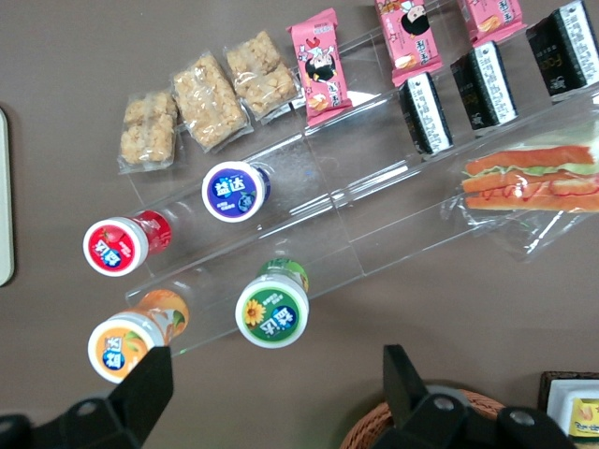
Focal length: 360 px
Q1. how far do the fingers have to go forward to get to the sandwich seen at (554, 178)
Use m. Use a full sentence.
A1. Projected onto the approach axis, the distance from the fingertips to the sandwich seen at (554, 178) comes to 0.108 m.

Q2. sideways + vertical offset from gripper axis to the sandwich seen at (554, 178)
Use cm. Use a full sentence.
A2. The sideways and vertical offset from the gripper's axis to the sandwich seen at (554, 178) is 18.6 cm right and 7.3 cm up.

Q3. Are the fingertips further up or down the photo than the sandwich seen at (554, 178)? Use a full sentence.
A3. In the photo, the fingertips appear further down.

